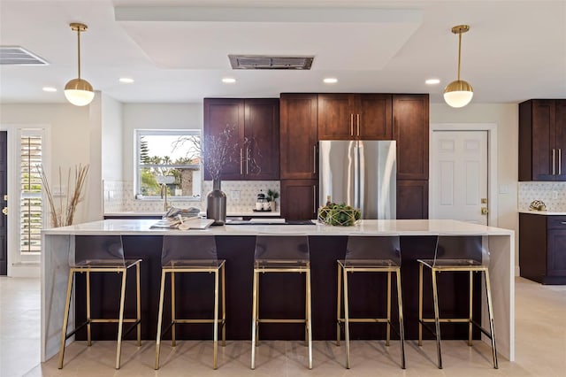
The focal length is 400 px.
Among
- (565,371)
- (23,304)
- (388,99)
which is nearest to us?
(565,371)

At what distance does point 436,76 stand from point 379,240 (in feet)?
7.48

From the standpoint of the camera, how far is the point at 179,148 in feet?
19.0

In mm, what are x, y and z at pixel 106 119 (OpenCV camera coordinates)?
(-2240, -870, 5117)

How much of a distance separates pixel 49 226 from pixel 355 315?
4567mm

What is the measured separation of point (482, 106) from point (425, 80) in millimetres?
1791

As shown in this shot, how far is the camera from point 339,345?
308 cm

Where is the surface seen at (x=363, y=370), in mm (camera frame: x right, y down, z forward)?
(535, 1202, 2666)

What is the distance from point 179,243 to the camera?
2.86 meters

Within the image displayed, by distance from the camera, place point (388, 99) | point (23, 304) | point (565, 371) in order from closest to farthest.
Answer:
point (565, 371), point (23, 304), point (388, 99)

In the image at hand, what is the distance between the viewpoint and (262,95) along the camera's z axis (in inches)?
203

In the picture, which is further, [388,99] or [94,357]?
[388,99]

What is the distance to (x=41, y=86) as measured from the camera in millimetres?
4668

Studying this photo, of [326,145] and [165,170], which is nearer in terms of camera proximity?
[326,145]

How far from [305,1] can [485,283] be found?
236cm

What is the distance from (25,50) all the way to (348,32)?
2673 mm

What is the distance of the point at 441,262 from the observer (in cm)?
287

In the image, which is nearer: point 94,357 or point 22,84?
point 94,357

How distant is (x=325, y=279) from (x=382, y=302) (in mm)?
491

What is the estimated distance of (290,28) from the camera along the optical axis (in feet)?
8.96

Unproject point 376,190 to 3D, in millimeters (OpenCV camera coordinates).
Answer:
(1116, 26, 4820)

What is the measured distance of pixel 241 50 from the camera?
312cm

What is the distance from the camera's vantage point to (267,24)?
8.79 ft
